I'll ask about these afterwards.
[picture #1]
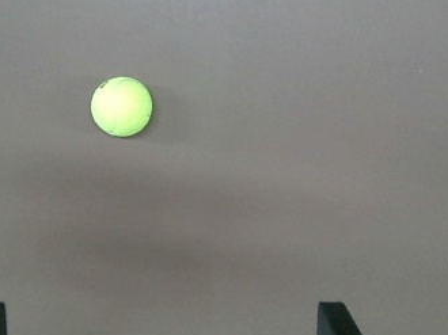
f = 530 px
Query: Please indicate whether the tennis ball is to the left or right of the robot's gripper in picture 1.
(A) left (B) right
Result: A
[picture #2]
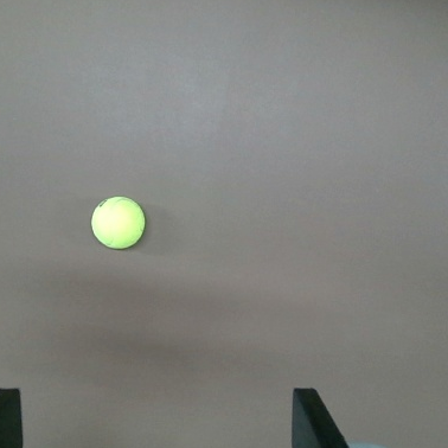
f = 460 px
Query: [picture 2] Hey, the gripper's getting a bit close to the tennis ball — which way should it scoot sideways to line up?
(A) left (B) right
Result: A
